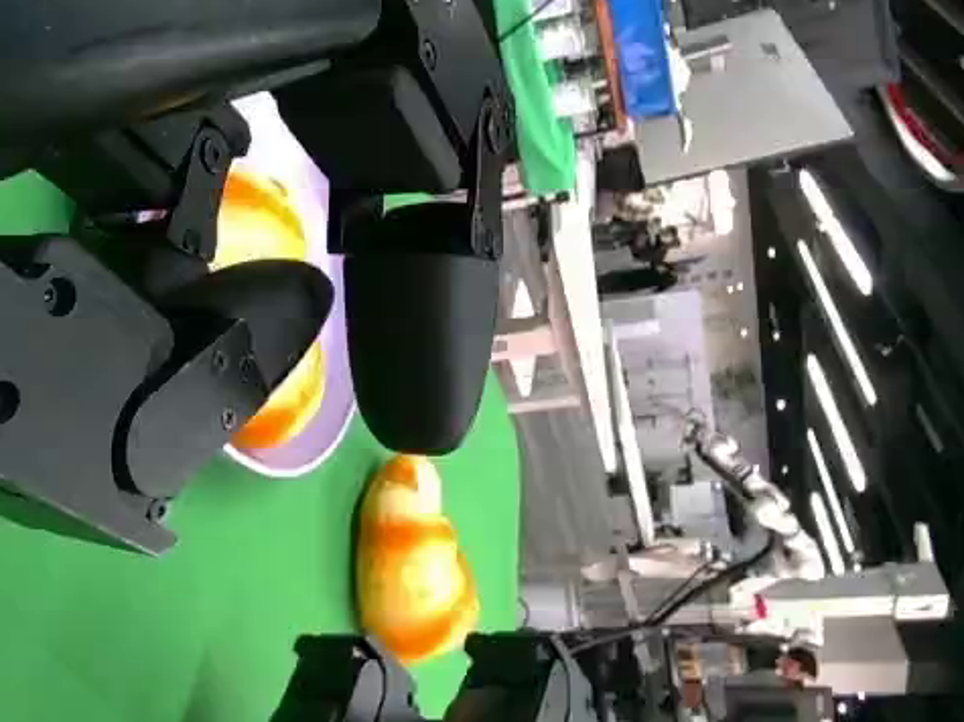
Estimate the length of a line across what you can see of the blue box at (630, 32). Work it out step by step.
Actual size ≈ 7.0 cm
Endpoints: (613, 35), (663, 27)
Size in pixels = √((663 - 613)² + (35 - 27)²) = 51 px
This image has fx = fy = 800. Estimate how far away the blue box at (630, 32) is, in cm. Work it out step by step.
Distance = focal length · actual size / size in pixels = 800 · 7.0 / 51 = 109.8 cm
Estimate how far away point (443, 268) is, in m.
0.135
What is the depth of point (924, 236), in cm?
427.1
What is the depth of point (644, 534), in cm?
288.4
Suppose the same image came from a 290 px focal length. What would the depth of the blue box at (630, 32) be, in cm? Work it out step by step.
Distance = focal length · actual size / size in pixels = 290 · 7.0 / 51 = 39.8 cm
